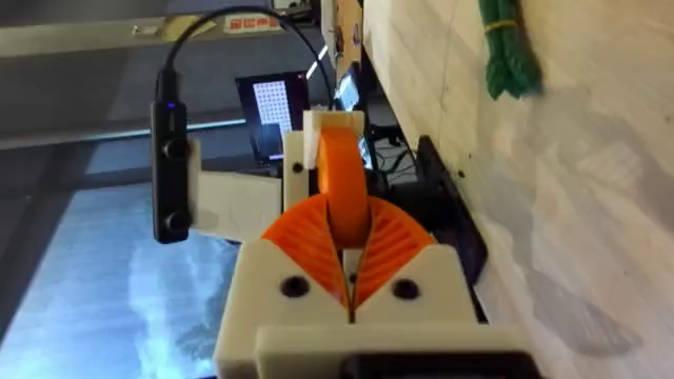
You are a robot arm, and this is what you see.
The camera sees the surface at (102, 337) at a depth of 222.2 cm.
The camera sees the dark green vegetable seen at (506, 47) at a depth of 28.8 cm.
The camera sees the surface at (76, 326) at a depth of 225.0 cm.
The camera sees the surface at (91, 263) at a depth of 250.4 cm.
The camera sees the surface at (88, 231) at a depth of 265.8 cm.
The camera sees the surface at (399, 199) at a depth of 46.1 cm.
